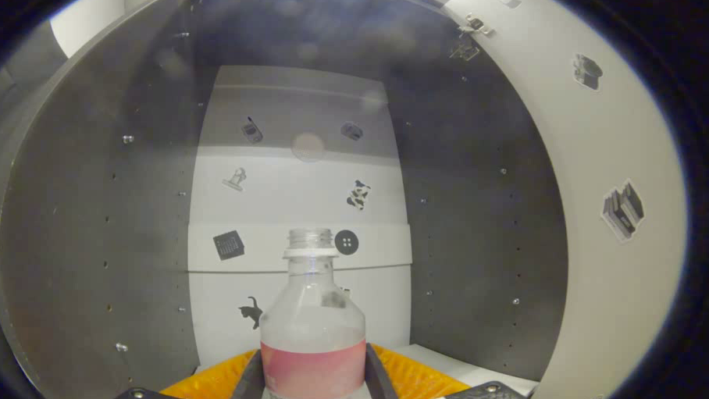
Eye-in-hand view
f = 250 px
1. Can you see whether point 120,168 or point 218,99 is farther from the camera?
Looks like point 218,99.
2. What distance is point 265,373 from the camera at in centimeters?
Around 10.0 cm.
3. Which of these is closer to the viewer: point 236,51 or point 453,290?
Point 453,290 is nearer the lens.
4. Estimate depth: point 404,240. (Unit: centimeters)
The camera is 43.6 cm from point 404,240.
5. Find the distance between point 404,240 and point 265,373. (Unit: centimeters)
About 36.4 cm apart.
